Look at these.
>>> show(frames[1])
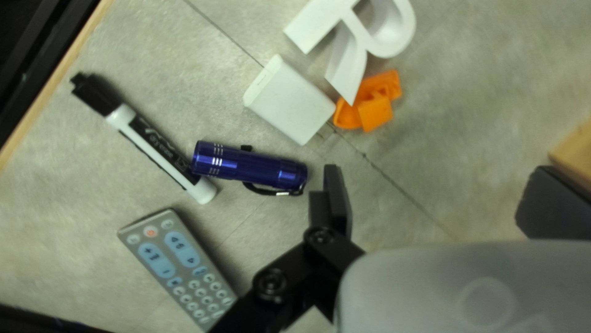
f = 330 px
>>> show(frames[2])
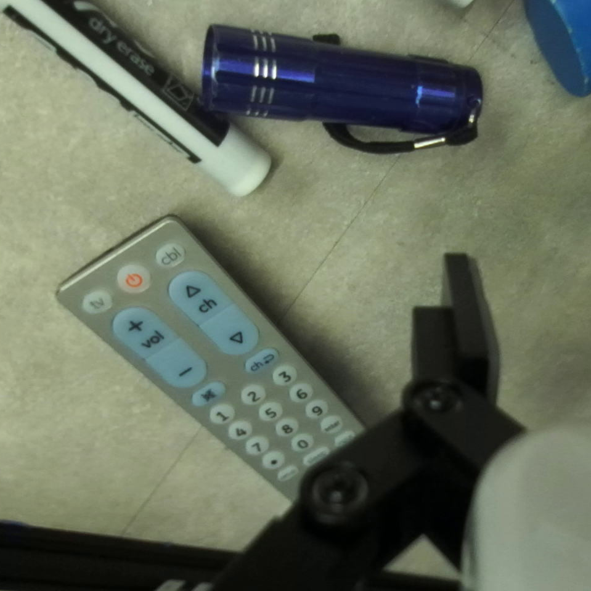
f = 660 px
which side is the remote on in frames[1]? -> left
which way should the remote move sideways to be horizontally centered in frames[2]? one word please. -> right
